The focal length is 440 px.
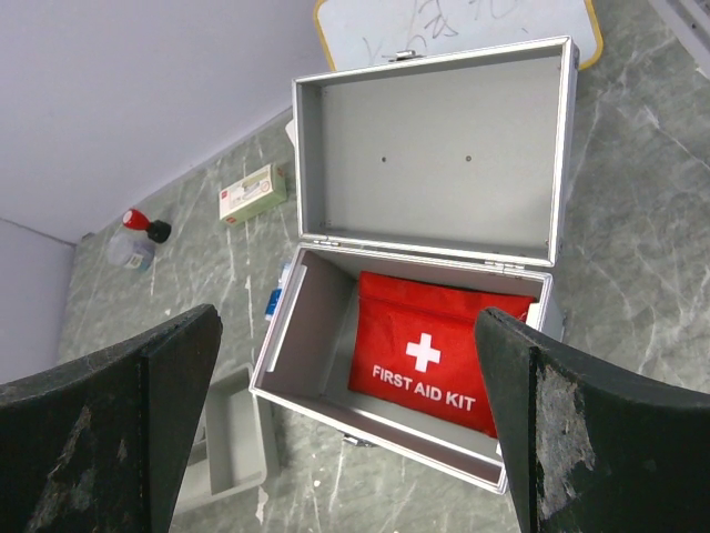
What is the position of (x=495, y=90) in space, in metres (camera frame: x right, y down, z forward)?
(0.106, -0.139, 0.348)

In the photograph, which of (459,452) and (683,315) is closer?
(683,315)

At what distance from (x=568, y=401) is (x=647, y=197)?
0.415 meters

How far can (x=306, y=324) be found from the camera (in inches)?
18.57

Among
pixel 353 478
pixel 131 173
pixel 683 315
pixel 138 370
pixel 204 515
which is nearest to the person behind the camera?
pixel 138 370

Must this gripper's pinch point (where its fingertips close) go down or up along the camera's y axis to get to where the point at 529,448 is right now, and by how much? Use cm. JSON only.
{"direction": "down", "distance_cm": 2.8}

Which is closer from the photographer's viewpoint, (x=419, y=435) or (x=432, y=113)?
(x=432, y=113)

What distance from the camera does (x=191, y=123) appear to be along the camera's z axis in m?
0.768

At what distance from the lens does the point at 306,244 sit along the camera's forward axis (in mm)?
455

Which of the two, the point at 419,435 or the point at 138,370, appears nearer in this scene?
the point at 138,370

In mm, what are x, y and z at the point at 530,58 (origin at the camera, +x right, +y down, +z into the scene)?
(125, -153, 323)

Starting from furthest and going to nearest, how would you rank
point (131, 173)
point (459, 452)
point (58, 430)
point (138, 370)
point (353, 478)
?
point (131, 173) > point (353, 478) > point (459, 452) > point (138, 370) > point (58, 430)

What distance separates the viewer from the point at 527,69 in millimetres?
328

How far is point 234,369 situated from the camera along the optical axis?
0.607 m

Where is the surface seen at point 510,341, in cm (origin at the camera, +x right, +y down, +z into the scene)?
(4.0, 2.1, 11.9)

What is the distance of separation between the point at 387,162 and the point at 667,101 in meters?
0.294

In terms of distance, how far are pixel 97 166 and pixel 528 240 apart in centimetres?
80.0

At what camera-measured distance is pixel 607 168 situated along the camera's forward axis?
1.464 ft

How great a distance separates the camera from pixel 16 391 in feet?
0.239

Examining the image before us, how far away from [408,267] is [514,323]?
0.939ft

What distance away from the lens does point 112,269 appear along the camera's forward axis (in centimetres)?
86.0

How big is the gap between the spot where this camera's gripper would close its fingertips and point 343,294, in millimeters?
377

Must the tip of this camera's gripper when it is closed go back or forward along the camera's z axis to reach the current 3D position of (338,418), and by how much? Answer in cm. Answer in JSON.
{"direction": "forward", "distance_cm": 23.9}

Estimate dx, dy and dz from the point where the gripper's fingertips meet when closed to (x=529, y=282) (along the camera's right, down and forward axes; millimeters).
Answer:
(133, -2, 189)

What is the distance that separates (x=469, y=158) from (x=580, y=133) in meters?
0.183

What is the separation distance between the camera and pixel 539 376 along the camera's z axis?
0.328 feet

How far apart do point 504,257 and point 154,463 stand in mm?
291
